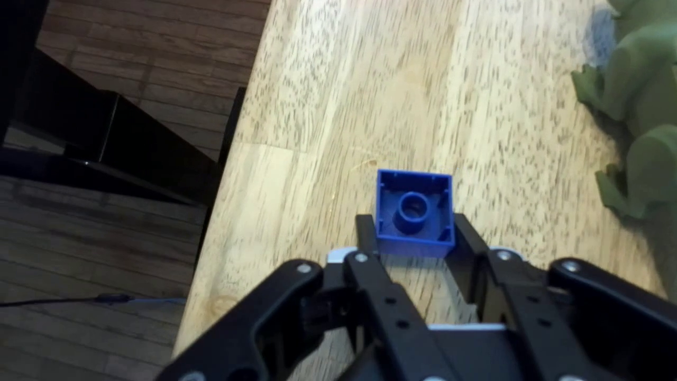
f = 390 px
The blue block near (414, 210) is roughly 3cm across.
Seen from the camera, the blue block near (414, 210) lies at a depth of 16cm.
